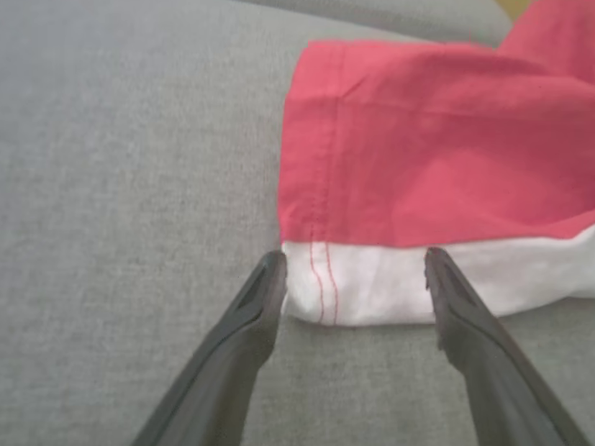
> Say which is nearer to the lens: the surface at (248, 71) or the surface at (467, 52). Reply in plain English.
Going with the surface at (467, 52).
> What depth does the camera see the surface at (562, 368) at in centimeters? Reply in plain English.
That's 11.2 centimeters.
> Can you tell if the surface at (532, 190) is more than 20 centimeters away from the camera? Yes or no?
no
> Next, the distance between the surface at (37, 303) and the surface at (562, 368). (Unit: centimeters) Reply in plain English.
Looks like 17.3 centimeters.
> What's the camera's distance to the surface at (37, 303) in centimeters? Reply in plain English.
10.9 centimeters, roughly.
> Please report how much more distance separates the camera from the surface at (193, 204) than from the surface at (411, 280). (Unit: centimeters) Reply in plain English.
It's 2.2 centimeters farther away.
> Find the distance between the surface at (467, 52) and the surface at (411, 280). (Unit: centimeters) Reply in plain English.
About 9.2 centimeters.
